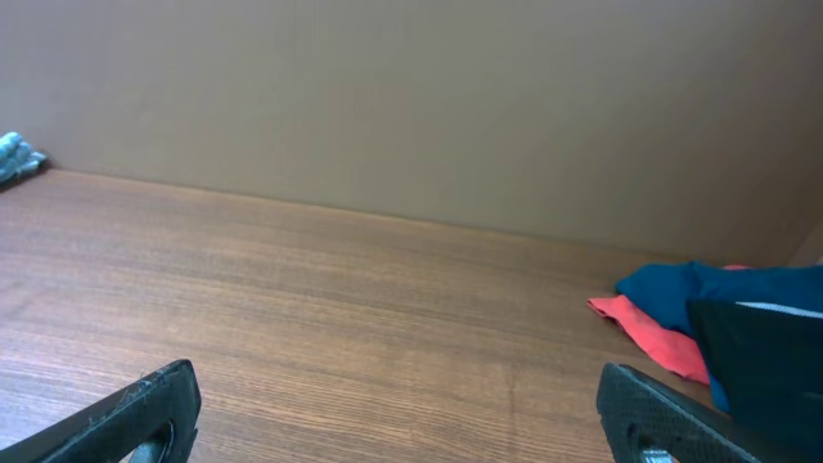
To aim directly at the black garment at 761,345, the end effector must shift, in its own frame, down.
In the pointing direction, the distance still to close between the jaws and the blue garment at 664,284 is 310 mm.
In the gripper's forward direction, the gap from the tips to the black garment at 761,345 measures 206 mm.
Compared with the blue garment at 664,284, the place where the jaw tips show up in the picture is lower.
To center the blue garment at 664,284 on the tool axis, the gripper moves 273 mm to the right and 167 mm down.
